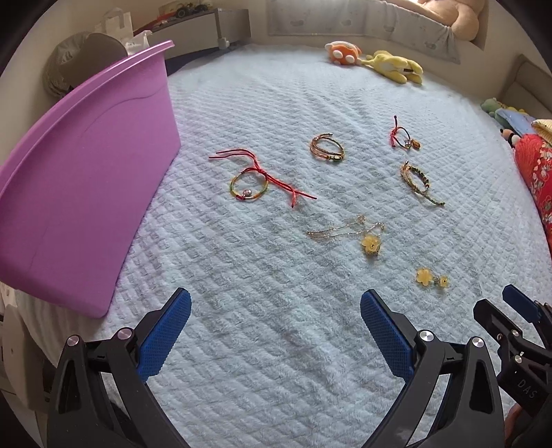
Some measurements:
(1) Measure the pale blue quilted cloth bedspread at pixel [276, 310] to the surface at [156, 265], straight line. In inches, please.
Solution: It's about 5.2 inches.
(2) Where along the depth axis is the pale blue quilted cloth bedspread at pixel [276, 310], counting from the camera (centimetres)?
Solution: About 17.6 centimetres.
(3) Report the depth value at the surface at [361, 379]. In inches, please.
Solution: Maybe 5.5 inches.
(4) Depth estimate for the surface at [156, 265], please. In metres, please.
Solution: 0.198 metres or so.
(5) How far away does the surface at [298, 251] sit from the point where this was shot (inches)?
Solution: Somewhere near 8.1 inches.
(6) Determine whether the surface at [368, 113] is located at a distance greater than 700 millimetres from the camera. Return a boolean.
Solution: False
